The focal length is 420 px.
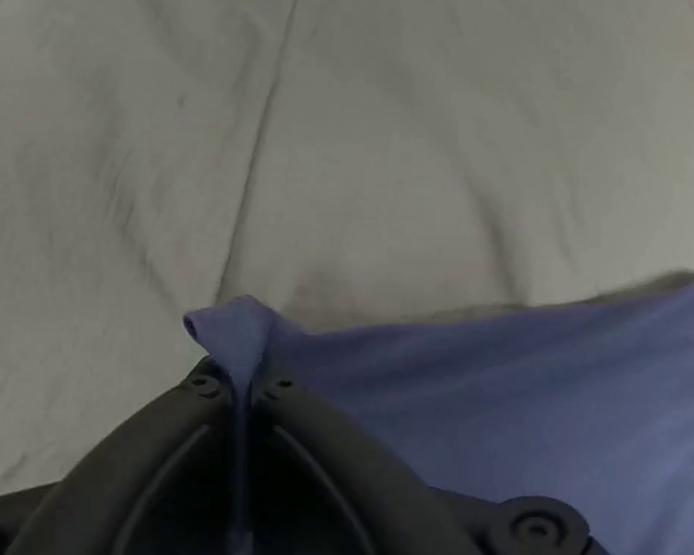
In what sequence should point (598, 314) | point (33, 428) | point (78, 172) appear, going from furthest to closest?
point (598, 314) → point (78, 172) → point (33, 428)

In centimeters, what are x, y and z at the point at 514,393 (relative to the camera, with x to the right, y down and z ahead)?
(6.5, 4.6, 15.5)

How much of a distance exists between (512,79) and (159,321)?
213 millimetres

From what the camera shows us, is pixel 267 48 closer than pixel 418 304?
No

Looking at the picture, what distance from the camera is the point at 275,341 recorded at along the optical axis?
0.429 ft

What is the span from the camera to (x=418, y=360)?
147mm

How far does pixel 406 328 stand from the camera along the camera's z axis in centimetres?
14.7

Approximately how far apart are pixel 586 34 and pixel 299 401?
1.066ft

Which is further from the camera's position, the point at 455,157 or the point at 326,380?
the point at 455,157

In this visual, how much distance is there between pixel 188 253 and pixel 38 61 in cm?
12.8

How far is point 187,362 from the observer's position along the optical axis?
0.127 m

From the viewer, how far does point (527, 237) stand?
6.92 inches

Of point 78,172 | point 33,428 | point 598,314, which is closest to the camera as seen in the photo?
point 33,428

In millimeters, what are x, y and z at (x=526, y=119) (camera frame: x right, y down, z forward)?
(97, -76, 200)

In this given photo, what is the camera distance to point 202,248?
0.139 meters

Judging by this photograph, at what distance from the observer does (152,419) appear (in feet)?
0.256

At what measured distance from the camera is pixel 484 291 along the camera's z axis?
0.533 feet

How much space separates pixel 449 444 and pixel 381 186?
100mm

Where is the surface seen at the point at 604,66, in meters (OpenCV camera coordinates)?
(0.194, -0.133, 0.245)

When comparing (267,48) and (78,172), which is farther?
(267,48)

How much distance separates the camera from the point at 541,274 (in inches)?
6.75

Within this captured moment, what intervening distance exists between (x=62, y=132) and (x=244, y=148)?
7.8 centimetres

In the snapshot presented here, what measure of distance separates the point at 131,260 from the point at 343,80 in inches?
4.81
